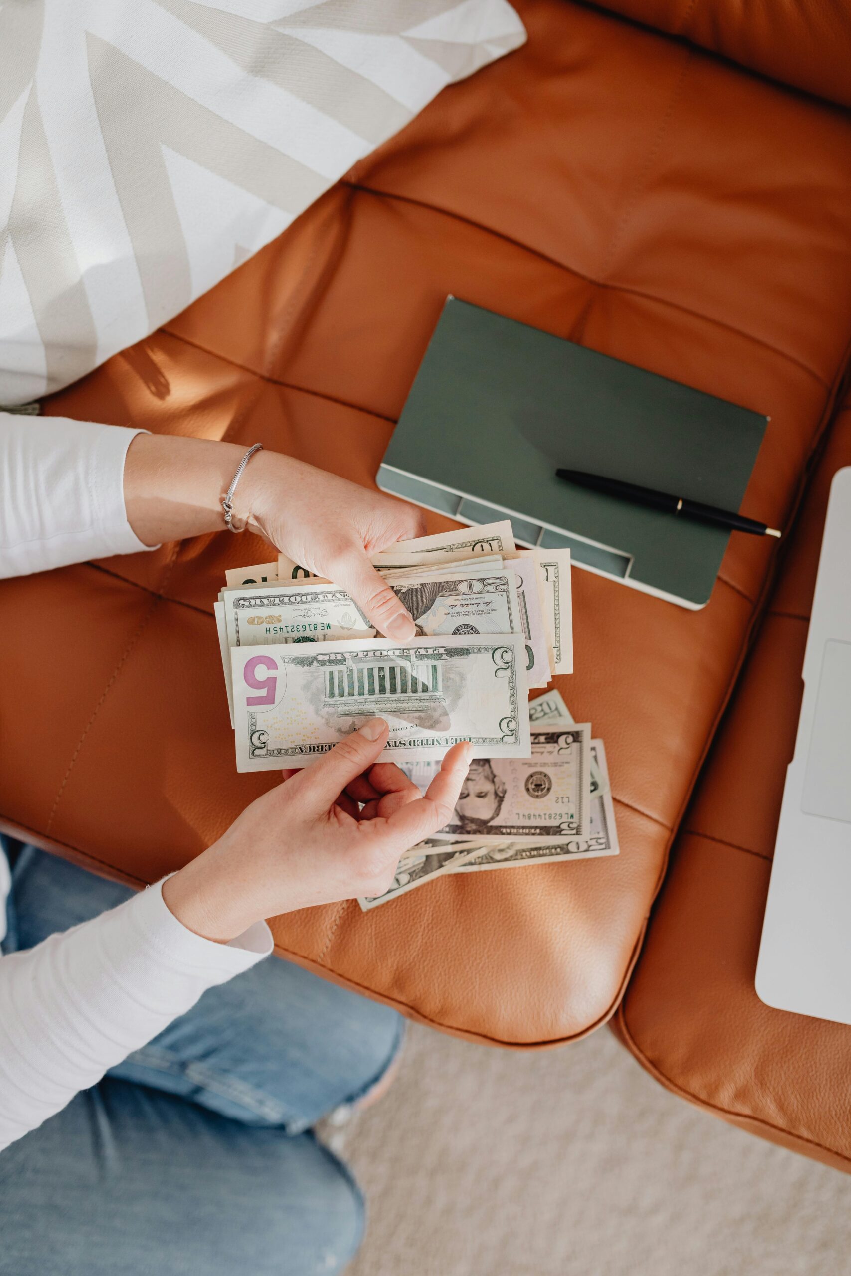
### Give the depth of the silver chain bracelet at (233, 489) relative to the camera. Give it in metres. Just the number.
0.503

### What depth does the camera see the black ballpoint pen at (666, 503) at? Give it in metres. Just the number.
0.527

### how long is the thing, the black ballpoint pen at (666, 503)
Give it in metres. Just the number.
0.136

